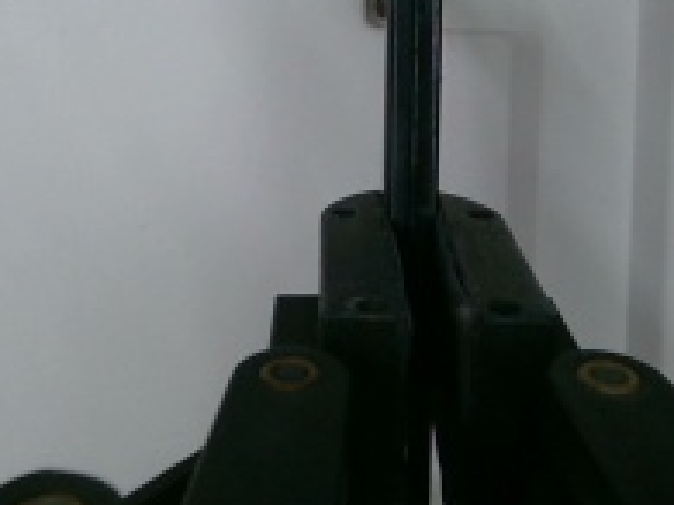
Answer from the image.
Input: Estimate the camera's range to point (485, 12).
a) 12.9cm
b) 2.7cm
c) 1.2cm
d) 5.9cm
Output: a
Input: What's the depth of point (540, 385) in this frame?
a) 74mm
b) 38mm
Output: a
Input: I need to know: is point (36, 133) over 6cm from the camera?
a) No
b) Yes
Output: b
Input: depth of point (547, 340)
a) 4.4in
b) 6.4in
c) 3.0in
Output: c
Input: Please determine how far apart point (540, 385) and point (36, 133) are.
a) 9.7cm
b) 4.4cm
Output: a
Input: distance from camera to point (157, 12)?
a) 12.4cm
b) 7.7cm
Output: a
